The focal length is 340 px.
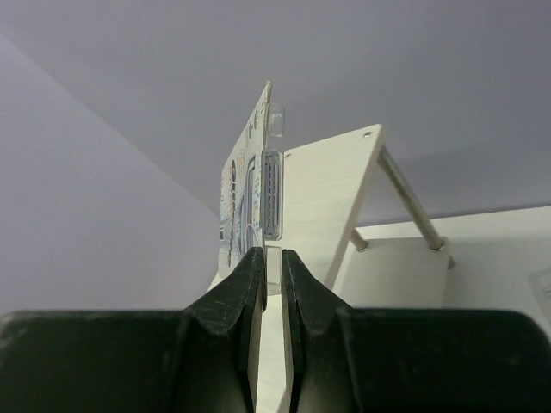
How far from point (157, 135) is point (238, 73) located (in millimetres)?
353

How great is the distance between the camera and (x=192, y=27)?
23.41 inches

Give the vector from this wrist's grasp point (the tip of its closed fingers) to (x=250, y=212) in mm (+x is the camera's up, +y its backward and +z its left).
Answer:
(15, -16, 8)

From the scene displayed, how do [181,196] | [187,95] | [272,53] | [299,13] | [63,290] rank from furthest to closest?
[181,196], [63,290], [187,95], [272,53], [299,13]

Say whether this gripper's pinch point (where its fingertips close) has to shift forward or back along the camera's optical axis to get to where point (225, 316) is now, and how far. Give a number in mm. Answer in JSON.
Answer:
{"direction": "back", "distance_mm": 77}

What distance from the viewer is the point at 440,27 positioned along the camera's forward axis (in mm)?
453

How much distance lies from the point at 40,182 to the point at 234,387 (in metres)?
0.898

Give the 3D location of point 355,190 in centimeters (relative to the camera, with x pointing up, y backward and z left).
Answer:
(1.8, -42.3, -10.1)

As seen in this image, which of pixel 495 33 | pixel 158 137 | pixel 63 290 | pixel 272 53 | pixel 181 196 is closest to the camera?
pixel 495 33

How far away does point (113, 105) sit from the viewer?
2.812 feet

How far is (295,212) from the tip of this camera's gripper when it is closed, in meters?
0.327

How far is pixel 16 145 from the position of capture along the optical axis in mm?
756

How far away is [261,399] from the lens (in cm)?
30.8

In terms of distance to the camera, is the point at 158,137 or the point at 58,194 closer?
the point at 58,194

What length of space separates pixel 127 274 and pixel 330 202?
0.677 meters

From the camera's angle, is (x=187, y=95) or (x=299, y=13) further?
(x=187, y=95)

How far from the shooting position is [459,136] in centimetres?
57.5

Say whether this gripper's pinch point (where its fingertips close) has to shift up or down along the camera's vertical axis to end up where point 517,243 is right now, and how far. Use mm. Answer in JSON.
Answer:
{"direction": "down", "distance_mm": 50}

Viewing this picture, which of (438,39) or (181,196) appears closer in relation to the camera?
(438,39)

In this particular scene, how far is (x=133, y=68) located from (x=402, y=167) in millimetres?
603

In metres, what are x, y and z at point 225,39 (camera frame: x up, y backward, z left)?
(0.291, -0.589, 0.084)

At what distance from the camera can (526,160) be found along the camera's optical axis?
564mm

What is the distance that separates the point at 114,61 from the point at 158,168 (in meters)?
0.341

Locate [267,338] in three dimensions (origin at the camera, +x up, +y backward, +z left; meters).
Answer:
(-0.139, -0.354, 0.007)

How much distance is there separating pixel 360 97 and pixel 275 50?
0.167 metres

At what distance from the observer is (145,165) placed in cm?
97.4

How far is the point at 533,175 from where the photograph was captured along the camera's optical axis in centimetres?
58.1
